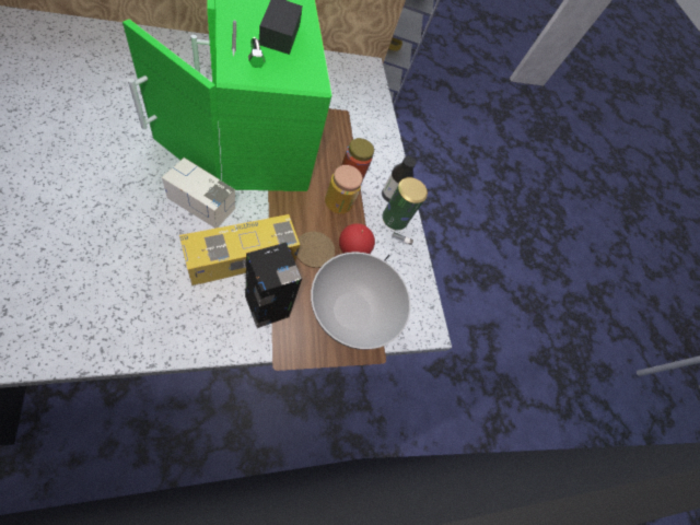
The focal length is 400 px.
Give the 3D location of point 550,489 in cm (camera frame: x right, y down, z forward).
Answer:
(13.1, 14.8, 25.8)

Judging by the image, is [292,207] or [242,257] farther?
[292,207]

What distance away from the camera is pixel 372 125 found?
107.6 centimetres

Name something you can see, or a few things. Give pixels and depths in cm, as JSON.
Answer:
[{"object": "coaster", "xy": [315, 249], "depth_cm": 85.6}, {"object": "jar", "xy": [343, 189], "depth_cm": 83.8}, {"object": "box", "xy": [232, 245], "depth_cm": 73.5}]

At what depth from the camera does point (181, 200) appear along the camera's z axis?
0.805m

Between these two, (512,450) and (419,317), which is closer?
(419,317)

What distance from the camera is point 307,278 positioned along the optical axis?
2.712 ft

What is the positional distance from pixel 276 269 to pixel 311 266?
0.740 ft

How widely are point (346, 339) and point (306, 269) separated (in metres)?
0.173

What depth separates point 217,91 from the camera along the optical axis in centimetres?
64.2

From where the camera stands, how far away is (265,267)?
610 millimetres

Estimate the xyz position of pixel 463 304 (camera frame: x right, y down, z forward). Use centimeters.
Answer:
(54.9, 20.4, 191.8)

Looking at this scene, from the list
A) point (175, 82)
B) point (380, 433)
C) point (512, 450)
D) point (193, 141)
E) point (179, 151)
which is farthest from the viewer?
point (512, 450)

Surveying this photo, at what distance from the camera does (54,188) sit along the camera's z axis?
780 mm

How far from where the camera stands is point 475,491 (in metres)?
0.295

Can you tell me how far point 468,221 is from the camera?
2.165m

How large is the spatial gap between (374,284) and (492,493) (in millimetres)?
571

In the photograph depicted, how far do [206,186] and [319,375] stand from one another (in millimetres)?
1032
